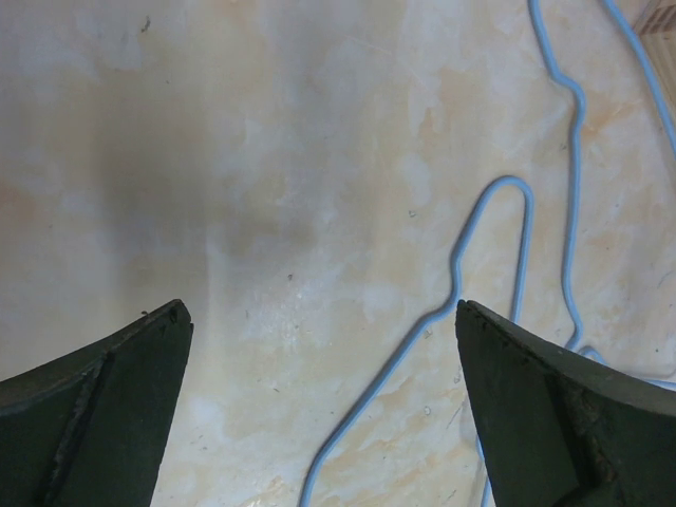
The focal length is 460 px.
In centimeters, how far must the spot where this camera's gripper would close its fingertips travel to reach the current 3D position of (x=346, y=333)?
6.2

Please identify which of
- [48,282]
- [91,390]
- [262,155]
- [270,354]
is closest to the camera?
[91,390]

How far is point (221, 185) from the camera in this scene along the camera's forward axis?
166 mm

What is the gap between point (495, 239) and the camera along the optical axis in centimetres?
23.8

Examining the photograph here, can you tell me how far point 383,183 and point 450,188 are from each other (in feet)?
0.124

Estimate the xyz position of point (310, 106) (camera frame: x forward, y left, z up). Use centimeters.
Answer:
(17.5, 1.1, 5.7)

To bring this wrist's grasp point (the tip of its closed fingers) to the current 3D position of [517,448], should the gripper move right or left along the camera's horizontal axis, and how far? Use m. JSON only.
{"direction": "right", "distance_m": 0.046}

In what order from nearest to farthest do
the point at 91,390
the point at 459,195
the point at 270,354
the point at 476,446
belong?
1. the point at 91,390
2. the point at 270,354
3. the point at 459,195
4. the point at 476,446

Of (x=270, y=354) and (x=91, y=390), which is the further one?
(x=270, y=354)

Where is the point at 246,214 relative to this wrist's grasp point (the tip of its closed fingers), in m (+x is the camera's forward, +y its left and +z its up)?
(0.024, 0.030, 0.034)

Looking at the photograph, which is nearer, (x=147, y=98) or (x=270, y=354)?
(x=147, y=98)

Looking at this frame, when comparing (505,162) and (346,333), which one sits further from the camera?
(505,162)

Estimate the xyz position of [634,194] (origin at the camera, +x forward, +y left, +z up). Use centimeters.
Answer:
(28.5, -18.2, 3.6)

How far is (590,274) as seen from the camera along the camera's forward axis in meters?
0.284

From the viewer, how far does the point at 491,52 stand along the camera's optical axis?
0.686 ft

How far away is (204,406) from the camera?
7.23 inches

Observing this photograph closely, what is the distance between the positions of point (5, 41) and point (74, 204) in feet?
0.163

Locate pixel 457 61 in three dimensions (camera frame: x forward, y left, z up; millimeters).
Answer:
(202, -53, 85)

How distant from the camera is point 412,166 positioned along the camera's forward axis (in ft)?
0.667

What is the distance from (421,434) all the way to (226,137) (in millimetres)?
184

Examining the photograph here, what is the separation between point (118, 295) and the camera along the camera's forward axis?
0.158 meters

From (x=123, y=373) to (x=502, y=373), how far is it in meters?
0.088

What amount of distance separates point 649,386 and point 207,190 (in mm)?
140

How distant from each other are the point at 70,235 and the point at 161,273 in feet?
0.105

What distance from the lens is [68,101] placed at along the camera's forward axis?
0.452 feet

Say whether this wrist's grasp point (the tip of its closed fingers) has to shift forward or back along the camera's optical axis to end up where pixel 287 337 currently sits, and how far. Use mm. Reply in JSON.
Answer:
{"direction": "forward", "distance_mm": 46}

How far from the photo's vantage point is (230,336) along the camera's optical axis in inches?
7.17
